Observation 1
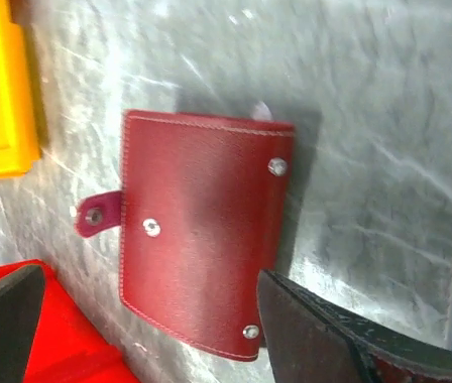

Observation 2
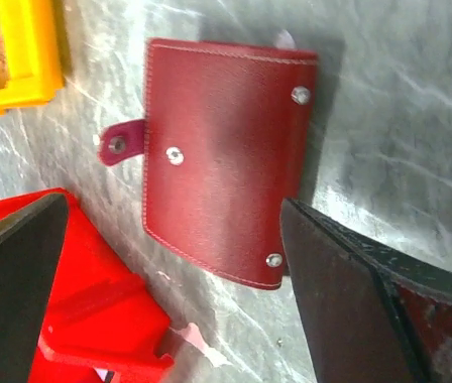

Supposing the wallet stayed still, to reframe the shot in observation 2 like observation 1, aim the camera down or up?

up

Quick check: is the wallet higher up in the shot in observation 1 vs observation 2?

no

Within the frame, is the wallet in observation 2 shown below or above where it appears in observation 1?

above

